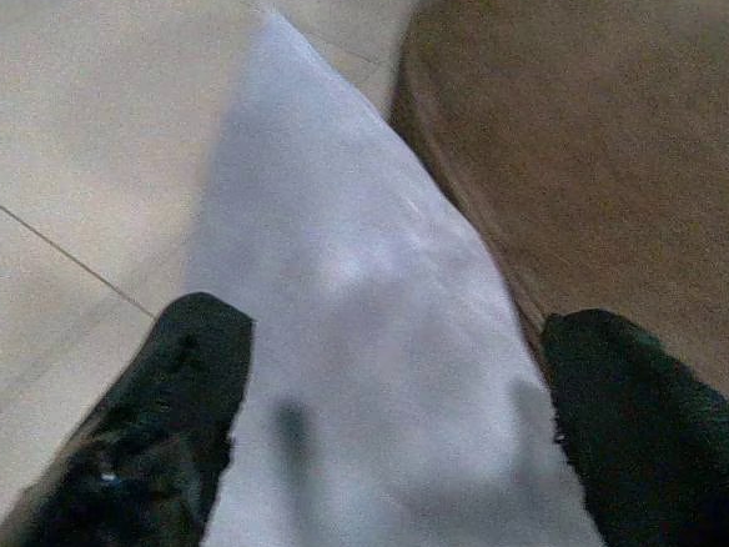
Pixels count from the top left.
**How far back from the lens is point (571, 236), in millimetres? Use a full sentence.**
From the lens, point (571, 236) is about 189 millimetres away.

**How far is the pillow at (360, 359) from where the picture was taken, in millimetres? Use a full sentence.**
The pillow at (360, 359) sits 167 millimetres from the camera.

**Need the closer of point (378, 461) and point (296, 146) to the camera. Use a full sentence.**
For point (378, 461) versus point (296, 146), closer to the camera is point (378, 461).

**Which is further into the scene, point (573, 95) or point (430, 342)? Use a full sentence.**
Measured from the camera, the farther of point (573, 95) and point (430, 342) is point (573, 95).

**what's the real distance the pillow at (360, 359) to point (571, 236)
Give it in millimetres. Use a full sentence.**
The distance from the pillow at (360, 359) to point (571, 236) is 91 millimetres.

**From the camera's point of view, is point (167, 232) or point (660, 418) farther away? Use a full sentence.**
Ranking point (660, 418) and point (167, 232) by depth, the farther comes out as point (167, 232).

